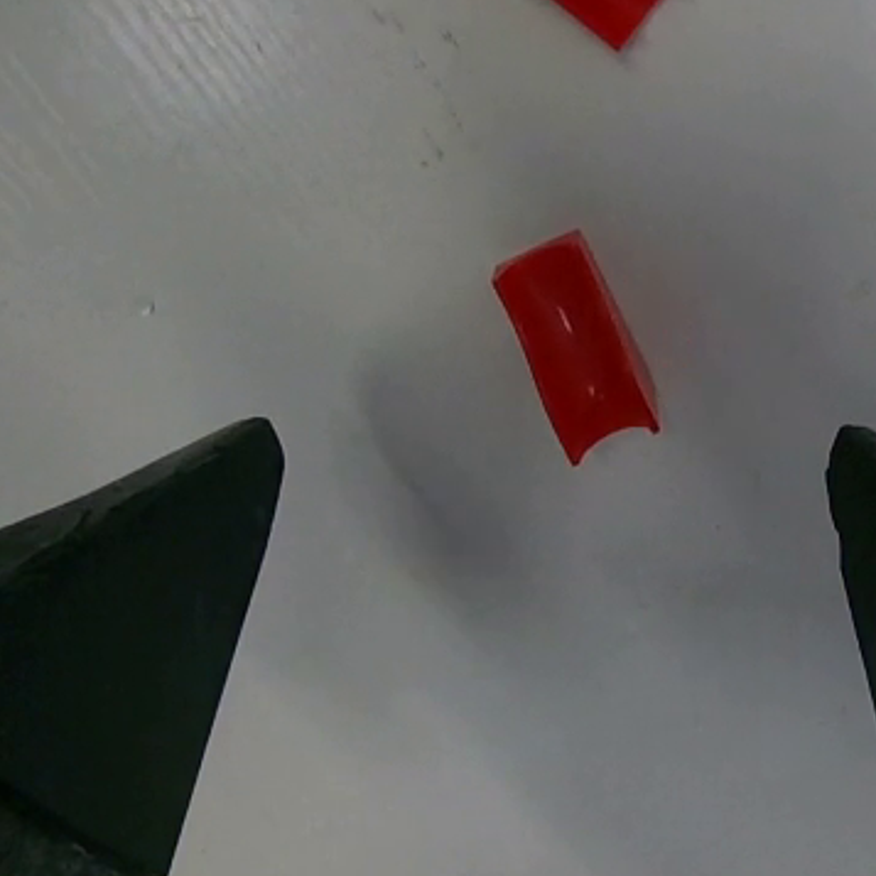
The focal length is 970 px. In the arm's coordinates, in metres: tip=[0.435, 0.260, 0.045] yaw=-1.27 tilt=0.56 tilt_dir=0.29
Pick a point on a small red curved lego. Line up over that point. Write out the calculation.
Small red curved lego: pixel (575, 347)
Going straight down, the gripper lands at: (552, 411)
Gap right in the image ≈ 0.003 m
Gap up in the image ≈ 0.011 m
Image right, in the arm's axes = (cos(yaw), sin(yaw)) = (cos(-1.27), sin(-1.27)) = (0.296, -0.955)
Image up, in the arm's axes = (-sin(yaw), cos(yaw)) = (0.955, 0.296)
Move = gap right × image right + gap up × image up = 0.003 × (0.296, -0.955) + 0.011 × (0.955, 0.296) = (0.011, 0.000) m
Target = tip + move = (0.435, 0.260) + (0.011, 0.000) = (0.446, 0.260) m
Distance to move = √(0.011² + 0.000²) = 0.011 m
Lined up before moving (within 0.02 m)? 0.011 < 0.02, so yes
